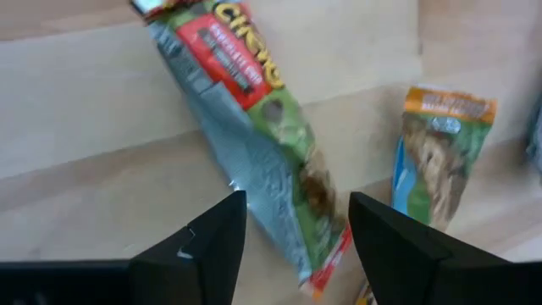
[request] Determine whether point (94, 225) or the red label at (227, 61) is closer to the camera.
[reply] the red label at (227, 61)
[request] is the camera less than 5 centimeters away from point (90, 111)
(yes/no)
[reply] no
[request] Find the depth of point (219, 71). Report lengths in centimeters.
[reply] 8.3 centimeters
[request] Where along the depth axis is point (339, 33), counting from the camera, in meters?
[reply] 0.119 meters
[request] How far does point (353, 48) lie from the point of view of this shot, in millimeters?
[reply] 122 millimeters
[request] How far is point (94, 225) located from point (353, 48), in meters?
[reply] 0.131 meters
